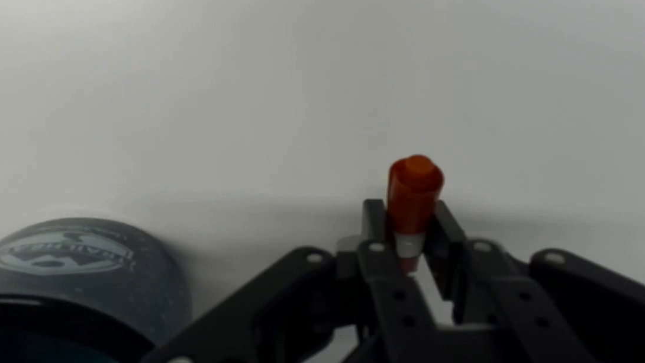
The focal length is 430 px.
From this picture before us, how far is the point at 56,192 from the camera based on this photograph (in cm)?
18.8

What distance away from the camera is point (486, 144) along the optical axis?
241 millimetres

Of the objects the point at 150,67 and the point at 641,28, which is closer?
the point at 150,67

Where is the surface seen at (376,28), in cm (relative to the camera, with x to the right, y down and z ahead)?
(2.6, -7.5, 21.2)

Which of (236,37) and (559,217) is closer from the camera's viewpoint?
(236,37)

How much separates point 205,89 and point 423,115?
0.363 ft

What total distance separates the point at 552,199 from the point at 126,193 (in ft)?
0.774

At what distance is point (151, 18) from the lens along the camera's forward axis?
7.28 inches

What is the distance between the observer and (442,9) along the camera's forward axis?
0.718 feet

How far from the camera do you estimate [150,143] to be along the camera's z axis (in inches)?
7.65

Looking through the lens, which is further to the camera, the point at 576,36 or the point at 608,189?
the point at 608,189

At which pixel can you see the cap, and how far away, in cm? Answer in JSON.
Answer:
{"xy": [414, 200], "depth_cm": 14.4}

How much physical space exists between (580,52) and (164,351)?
0.856ft

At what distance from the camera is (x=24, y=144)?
0.181 metres

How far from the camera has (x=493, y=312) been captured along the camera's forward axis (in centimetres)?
9.5

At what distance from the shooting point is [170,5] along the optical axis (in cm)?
18.6

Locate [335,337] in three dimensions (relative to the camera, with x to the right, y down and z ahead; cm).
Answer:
(0.7, 8.6, 24.1)

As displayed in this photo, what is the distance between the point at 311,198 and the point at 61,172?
11.2 cm

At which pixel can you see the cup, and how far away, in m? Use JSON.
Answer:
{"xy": [69, 259], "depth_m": 0.141}
